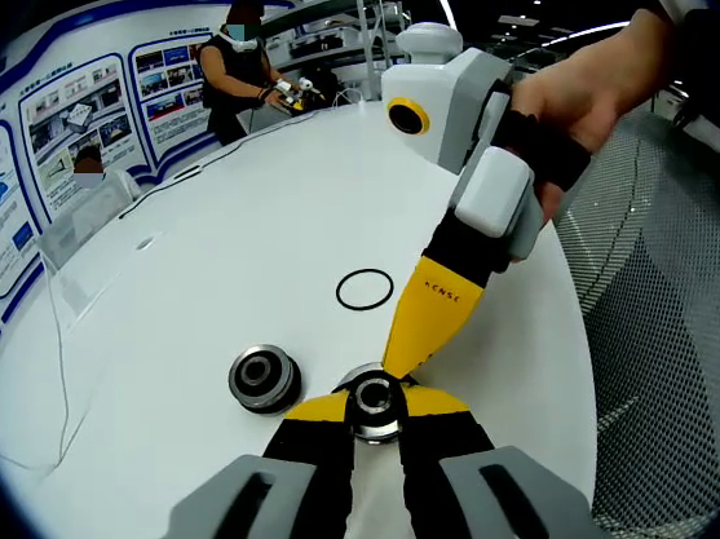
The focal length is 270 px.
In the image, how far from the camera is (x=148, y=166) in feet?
5.200

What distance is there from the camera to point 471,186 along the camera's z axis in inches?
3.52

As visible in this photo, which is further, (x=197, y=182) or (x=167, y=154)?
(x=167, y=154)

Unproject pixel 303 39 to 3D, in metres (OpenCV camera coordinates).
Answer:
(-0.554, -2.109, 1.814)

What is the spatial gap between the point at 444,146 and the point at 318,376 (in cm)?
15.9

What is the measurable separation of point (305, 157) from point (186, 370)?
0.501 meters

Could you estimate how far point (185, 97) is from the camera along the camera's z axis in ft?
5.507

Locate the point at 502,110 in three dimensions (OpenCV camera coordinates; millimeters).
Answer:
(62, -70, 93)

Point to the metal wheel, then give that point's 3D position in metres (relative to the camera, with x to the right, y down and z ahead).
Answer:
[374,401], at (0.007, 0.066, 0.125)

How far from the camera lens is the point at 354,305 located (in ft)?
0.648

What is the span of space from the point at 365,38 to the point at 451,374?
2427mm

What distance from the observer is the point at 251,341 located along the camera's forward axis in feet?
0.610

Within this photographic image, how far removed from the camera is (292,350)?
0.175 m

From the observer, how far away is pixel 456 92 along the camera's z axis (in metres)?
0.108

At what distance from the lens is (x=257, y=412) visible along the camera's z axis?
0.133 meters

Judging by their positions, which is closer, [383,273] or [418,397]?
[418,397]

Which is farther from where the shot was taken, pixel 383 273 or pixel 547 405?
pixel 383 273

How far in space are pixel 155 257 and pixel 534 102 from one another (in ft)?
1.517
